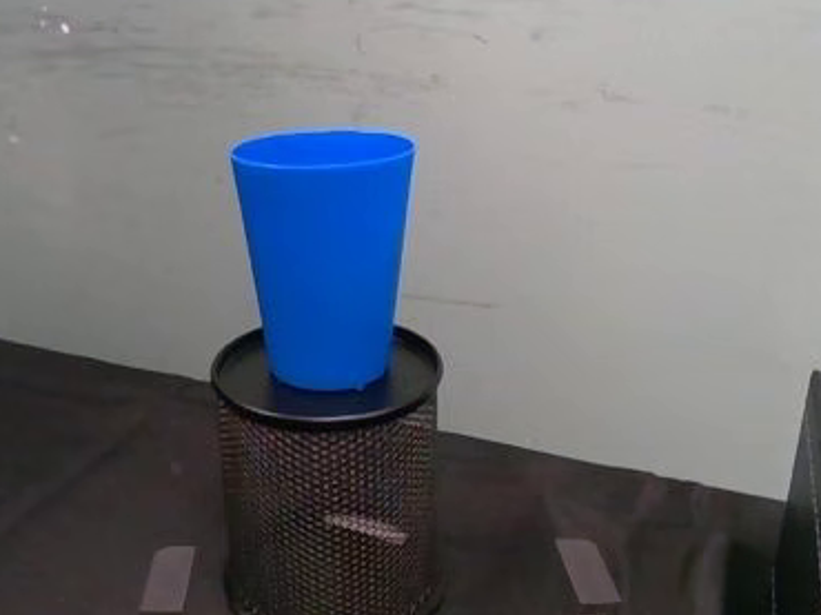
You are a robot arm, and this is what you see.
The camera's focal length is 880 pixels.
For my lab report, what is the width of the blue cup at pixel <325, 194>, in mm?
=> approximately 50 millimetres
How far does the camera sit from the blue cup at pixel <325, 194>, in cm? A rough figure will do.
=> approximately 27 centimetres
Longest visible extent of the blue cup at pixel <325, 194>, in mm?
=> approximately 95 millimetres
